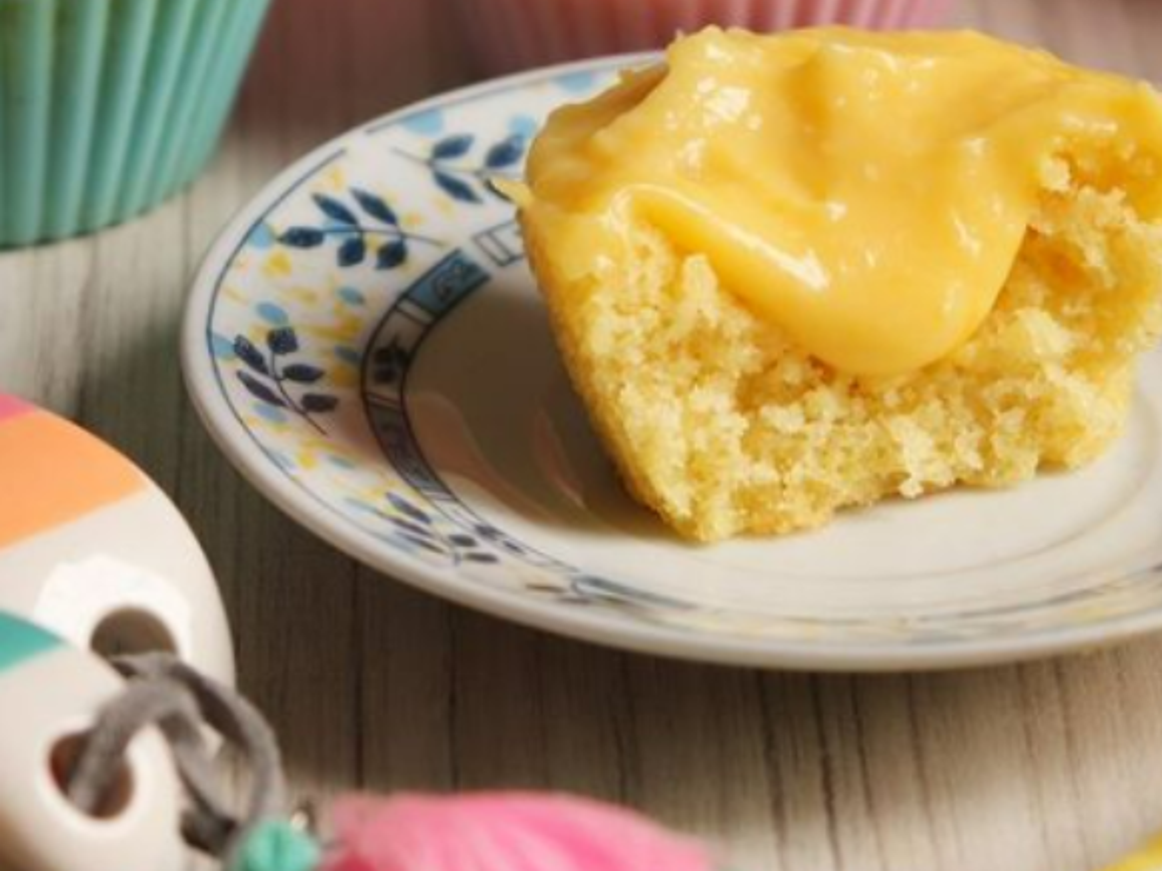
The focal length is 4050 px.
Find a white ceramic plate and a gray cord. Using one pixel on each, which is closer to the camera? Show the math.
White ceramic plate: pixel (1104, 551), depth ≈ 42.2 cm
Gray cord: pixel (189, 747), depth ≈ 35.2 cm
Comparison: 35.2 < 42.2
Closer to the camera: gray cord
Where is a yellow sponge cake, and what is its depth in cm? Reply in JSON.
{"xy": [858, 263], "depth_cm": 41.9}
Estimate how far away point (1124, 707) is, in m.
0.411
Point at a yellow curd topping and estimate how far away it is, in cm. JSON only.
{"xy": [838, 173], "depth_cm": 42.3}
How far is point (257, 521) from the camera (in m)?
0.437
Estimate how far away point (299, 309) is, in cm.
44.5
